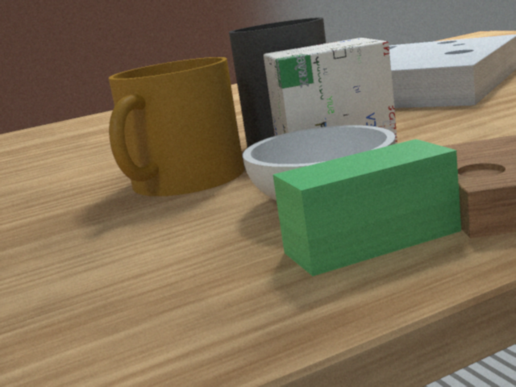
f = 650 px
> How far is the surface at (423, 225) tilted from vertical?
around 0°
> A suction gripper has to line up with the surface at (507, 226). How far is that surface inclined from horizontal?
around 90°
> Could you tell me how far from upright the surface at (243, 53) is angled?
around 0°
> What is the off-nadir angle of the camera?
around 73°
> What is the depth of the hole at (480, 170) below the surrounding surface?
around 0.3 cm
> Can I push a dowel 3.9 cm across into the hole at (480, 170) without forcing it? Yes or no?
no
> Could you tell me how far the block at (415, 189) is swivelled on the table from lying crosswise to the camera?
around 21°
